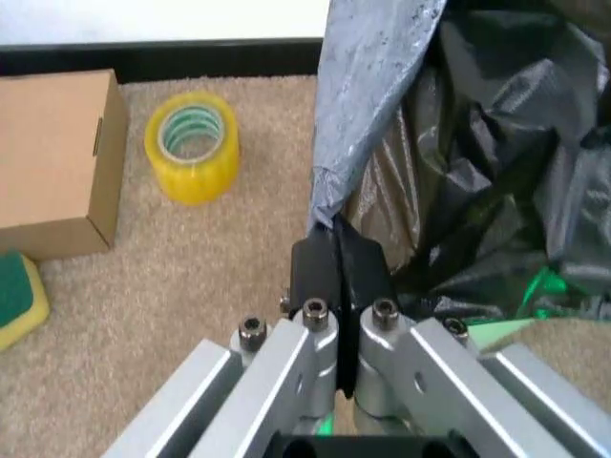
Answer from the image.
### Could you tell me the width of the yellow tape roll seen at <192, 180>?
4.6 in

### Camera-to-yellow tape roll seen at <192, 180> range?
15.5 in

